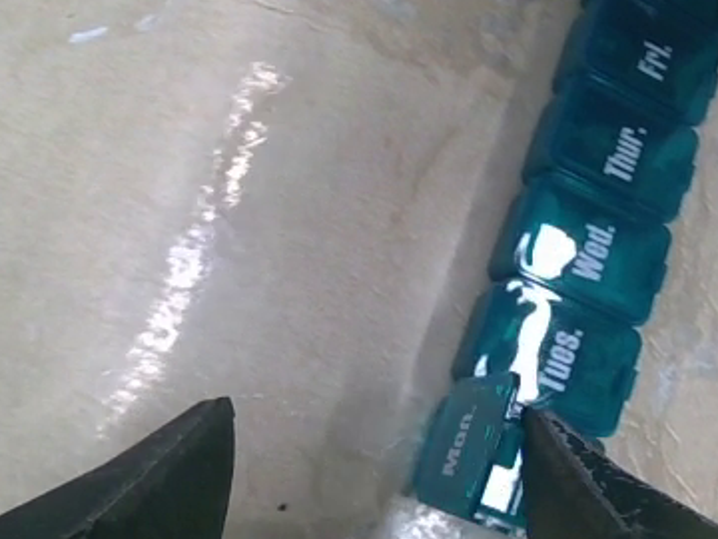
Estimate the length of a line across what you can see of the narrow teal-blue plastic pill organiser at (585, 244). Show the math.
Actual size ≈ 4.2 cm
Edge pixels: (527, 157), (677, 211)
Size in pixels = √((677 - 527)² + (211 - 157)²) = 159 px
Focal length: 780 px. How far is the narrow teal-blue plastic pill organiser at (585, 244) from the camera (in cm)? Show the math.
Depth = focal length × actual size / size in pixels = 780 × 4.2 / 159 = 20.6 cm
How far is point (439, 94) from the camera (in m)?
0.212
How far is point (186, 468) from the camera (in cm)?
11.7
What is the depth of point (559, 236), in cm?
19.6
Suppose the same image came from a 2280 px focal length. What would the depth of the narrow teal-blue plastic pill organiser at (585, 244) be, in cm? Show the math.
Depth = focal length × actual size / size in pixels = 2280 × 4.2 / 159 = 60.2 cm
